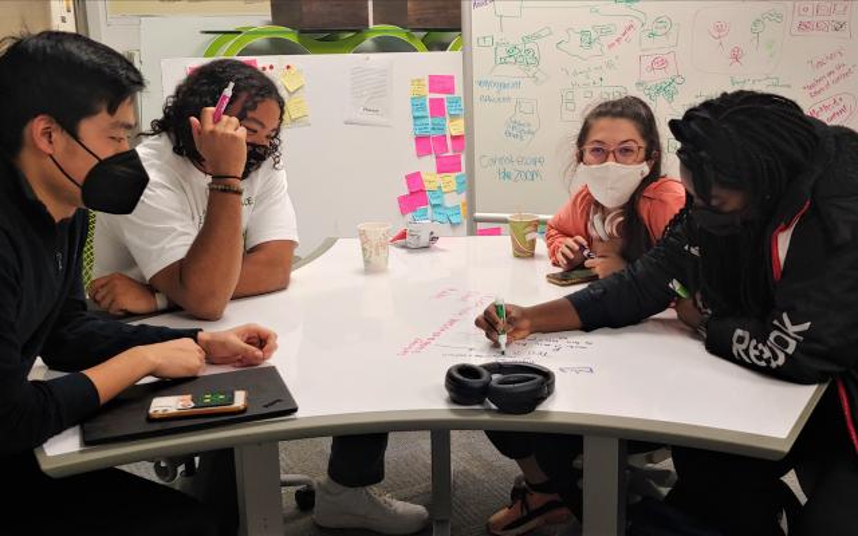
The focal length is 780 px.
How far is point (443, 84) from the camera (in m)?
3.619
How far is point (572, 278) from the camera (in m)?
1.893
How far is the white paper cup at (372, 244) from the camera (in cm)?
198.9
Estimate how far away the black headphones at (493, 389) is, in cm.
124.8
